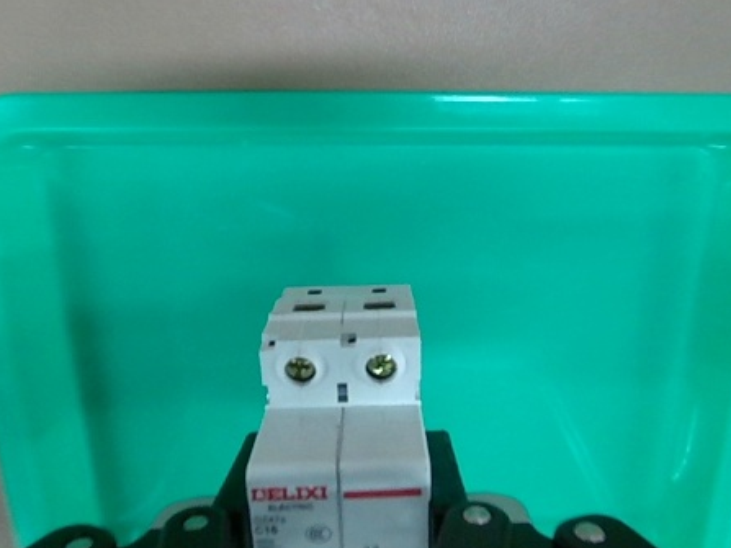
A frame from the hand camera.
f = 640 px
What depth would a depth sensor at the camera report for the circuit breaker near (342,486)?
12.6 centimetres
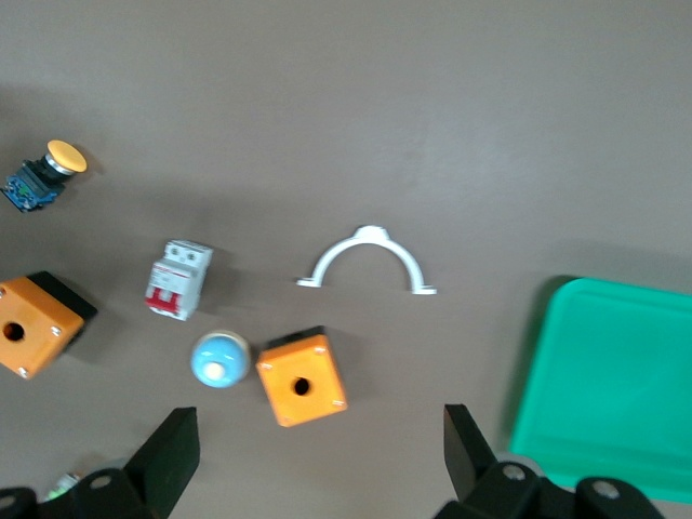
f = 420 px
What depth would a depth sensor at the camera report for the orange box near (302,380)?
45.2 centimetres
